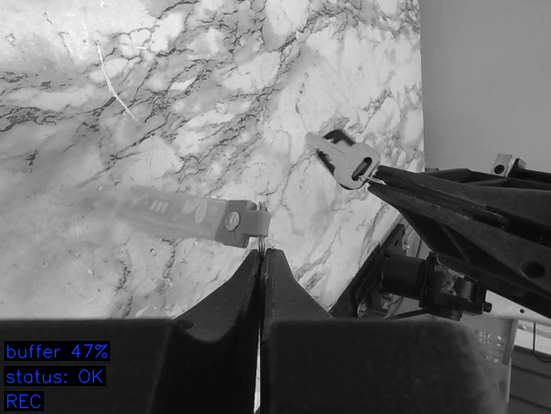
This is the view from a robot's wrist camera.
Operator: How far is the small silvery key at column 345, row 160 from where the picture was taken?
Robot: 18.1 centimetres
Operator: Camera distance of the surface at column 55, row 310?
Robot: 18.7 centimetres
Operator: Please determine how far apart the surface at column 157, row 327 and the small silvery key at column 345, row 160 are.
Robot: 15.9 centimetres
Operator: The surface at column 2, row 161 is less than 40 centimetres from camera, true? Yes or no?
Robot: yes
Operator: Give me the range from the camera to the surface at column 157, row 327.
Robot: 3.3 centimetres
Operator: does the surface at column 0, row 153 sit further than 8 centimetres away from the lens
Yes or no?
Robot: yes
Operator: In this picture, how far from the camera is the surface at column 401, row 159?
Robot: 59.3 centimetres
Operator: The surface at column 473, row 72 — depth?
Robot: 61.5 centimetres
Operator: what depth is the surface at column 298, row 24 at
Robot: 33.0 centimetres
